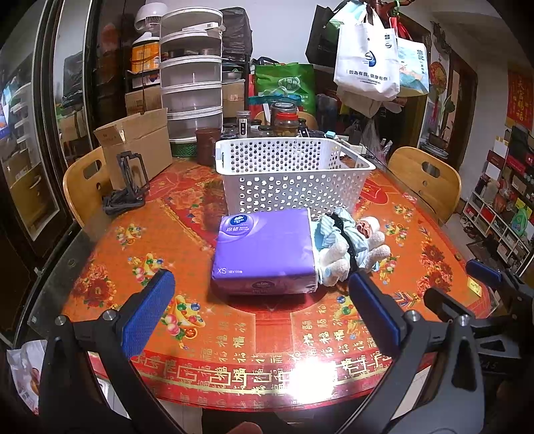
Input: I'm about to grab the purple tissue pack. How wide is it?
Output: ~117 millimeters
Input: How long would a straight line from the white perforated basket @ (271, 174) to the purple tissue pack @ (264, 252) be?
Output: ~146 millimeters
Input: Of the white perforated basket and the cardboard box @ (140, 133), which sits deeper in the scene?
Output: the cardboard box
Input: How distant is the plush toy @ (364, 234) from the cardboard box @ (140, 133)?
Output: ~574 millimeters
